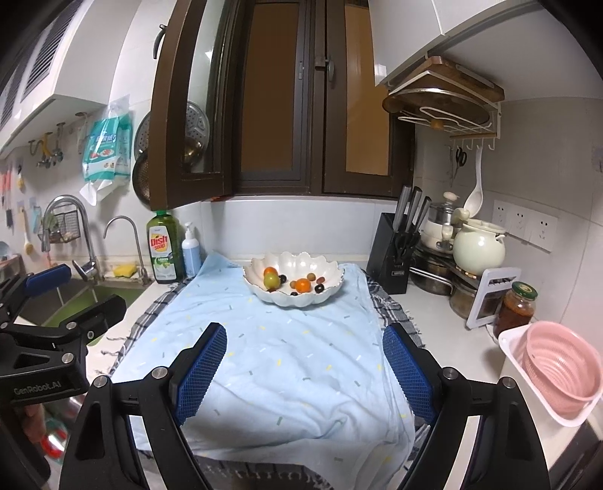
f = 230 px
Q1. how much deeper in the frame is the spot at (212, 221) than the spot at (362, 365)
A1. Approximately 33.1 centimeters.

Q2. For this image, determine the depth of the spot at (429, 239).
A2. Roughly 64.4 centimeters from the viewpoint.

Q3. Any idea how far the spot at (242, 391) is from the spot at (362, 365)?
A3. Looks like 21.9 centimeters.

